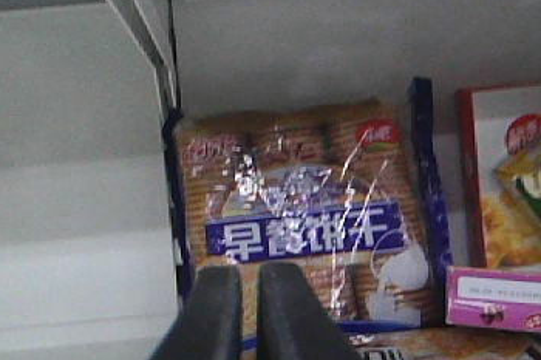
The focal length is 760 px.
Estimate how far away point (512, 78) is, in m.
0.600
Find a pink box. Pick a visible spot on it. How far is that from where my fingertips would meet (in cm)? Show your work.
Where the fingertips would meet: at (244, 319), depth ≈ 12.0 cm
Pink box: at (500, 300), depth ≈ 44.4 cm
Forward = object depth - fingertip depth = 44.4 - 12.0 = 32.4 cm
Right of the fingertips ≈ 14.8 cm
Down from the fingertips ≈ 7.0 cm
Straight-line distance = √(forward² + right² + down²) = √(32.4² + 14.8² + 7.0²) = 36.3 cm
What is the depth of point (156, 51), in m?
0.566
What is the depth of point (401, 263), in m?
0.532
